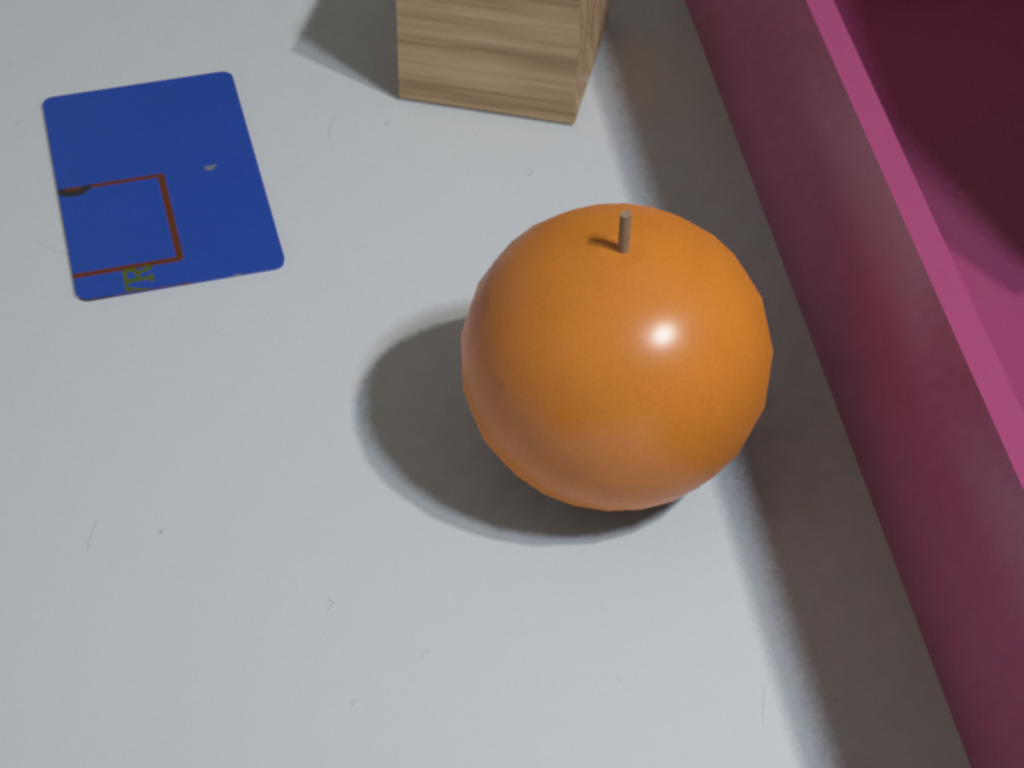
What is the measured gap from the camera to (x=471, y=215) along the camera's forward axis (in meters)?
0.541

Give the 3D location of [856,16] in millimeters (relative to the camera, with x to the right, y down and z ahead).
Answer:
(102, -109, 601)

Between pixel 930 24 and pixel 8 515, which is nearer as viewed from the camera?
pixel 8 515

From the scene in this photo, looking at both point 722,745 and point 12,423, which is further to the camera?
point 12,423

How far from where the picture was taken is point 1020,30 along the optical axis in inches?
23.52

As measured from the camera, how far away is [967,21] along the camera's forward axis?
23.63 inches

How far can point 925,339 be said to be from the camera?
0.422 meters

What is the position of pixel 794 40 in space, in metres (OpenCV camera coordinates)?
(0.069, -0.084, 0.496)

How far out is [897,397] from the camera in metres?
0.445

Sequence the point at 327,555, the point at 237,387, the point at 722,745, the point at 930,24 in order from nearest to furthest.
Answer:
1. the point at 722,745
2. the point at 327,555
3. the point at 237,387
4. the point at 930,24

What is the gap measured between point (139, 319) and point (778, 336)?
0.161 meters

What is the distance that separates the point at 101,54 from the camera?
588mm

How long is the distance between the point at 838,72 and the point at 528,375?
0.105 meters

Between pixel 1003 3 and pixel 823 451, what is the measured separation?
7.63 inches

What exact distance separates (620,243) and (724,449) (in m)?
0.051

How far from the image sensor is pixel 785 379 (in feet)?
1.639

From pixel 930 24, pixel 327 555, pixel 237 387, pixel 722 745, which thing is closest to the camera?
pixel 722 745

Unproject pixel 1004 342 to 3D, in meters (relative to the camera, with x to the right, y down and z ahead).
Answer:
(0.123, -0.010, 0.505)

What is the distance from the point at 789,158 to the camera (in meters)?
0.512

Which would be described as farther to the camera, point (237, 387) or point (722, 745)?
point (237, 387)

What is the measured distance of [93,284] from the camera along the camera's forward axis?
1.702ft

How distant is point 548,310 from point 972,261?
149mm

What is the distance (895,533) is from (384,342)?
0.136 meters
